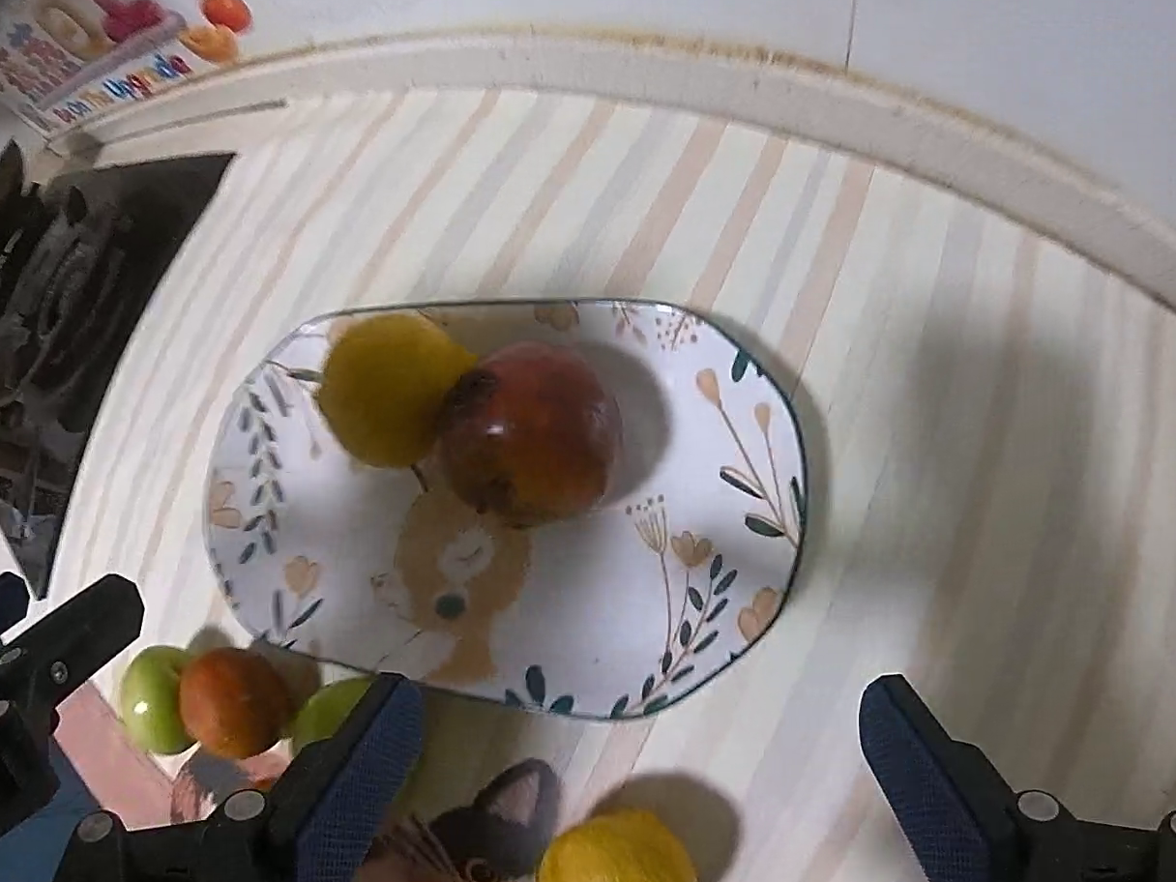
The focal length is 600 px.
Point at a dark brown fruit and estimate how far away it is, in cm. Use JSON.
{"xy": [526, 425], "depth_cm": 18.2}
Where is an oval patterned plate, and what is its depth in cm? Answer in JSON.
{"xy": [612, 612], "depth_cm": 22.7}
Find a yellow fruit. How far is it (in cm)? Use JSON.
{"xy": [618, 878], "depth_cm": 17.1}
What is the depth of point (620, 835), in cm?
18.4
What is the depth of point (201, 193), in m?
0.340
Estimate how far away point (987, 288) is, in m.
0.235
